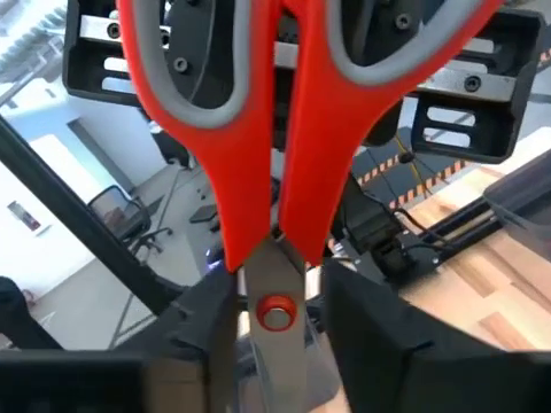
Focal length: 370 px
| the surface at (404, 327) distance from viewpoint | 2.7 inches. |
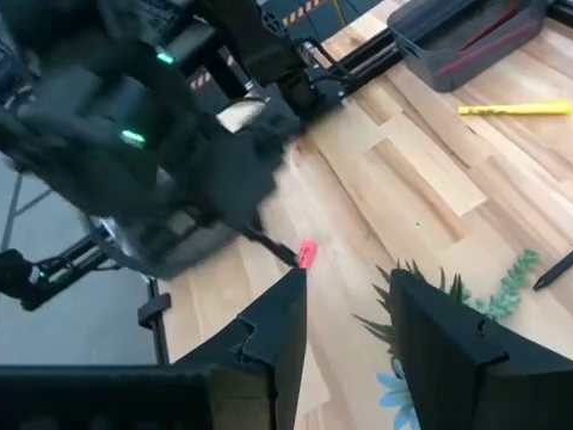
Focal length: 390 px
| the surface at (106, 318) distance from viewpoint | 74.2 inches. |
